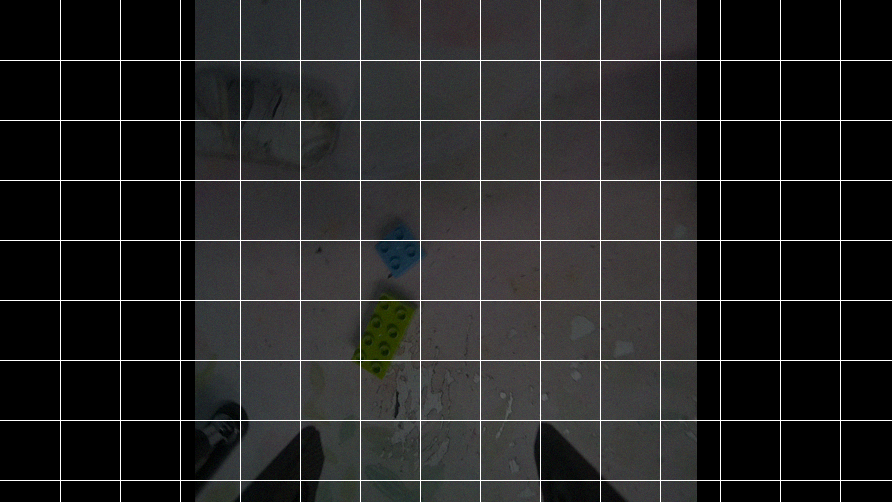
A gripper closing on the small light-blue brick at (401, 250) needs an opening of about 3.3 cm.
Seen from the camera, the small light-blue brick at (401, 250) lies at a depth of 24.2 cm.
